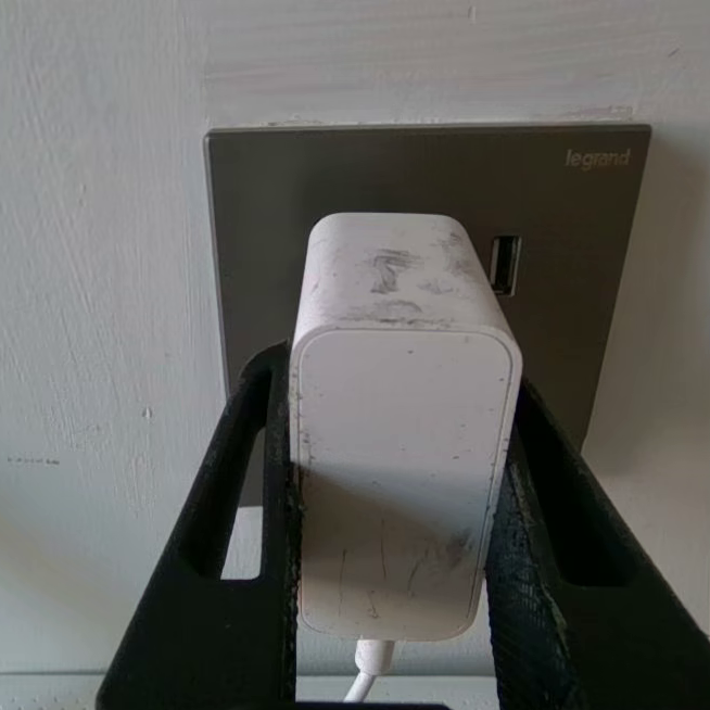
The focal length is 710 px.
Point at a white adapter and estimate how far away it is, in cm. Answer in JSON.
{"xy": [404, 349], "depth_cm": 8.8}
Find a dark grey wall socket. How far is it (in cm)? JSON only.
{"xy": [534, 182], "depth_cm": 13.9}
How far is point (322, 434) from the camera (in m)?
0.095
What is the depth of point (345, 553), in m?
0.106
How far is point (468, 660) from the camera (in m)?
0.224
